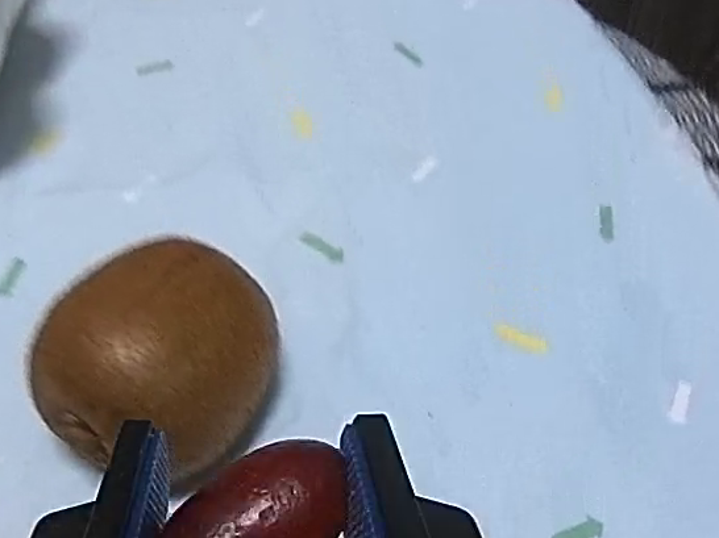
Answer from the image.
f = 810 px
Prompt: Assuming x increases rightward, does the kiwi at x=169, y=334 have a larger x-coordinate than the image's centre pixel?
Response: No

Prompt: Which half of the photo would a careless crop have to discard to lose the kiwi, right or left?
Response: Left

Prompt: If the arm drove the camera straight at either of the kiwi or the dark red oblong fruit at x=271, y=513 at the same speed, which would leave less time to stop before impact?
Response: The dark red oblong fruit

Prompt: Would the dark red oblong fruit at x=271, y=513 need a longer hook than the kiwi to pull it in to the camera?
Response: No

